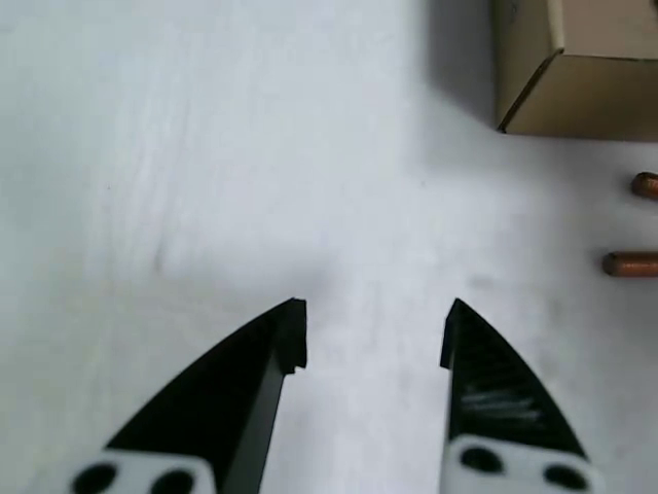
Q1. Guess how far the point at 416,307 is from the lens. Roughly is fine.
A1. About 18 cm from the camera.

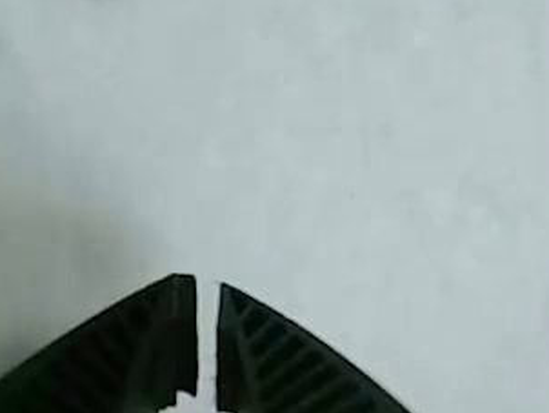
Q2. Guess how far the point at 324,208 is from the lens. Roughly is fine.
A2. About 16 cm from the camera.

